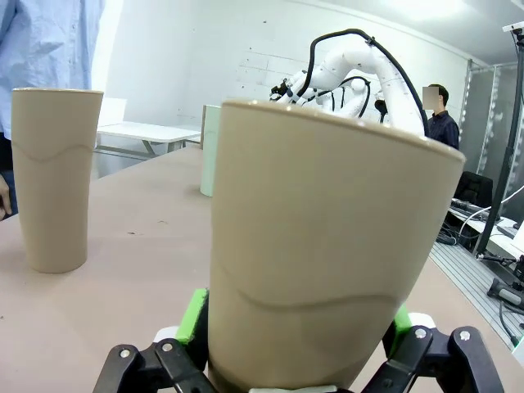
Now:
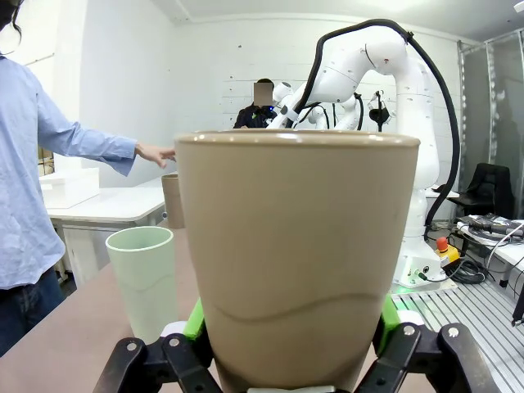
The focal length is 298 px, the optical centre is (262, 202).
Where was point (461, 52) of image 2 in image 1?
[470, 70]
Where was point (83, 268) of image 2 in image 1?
hidden
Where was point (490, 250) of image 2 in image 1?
[463, 221]
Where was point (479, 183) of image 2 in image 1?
[462, 189]
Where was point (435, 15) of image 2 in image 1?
[452, 30]
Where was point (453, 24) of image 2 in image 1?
[466, 44]
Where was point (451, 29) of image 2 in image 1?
[465, 48]
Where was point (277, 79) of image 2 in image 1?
[293, 58]
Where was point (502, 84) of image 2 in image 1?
[502, 107]
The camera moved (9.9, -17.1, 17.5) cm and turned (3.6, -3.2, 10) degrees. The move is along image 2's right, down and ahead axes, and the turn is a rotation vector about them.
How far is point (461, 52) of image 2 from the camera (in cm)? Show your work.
Same point in image 1: (470, 70)
Lens distortion: too large to triangulate
Depth by eye ≈ 336.4 cm
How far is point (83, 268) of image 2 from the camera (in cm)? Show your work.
Same point in image 1: hidden, so can't triangulate
Depth by eye ≈ 180.2 cm
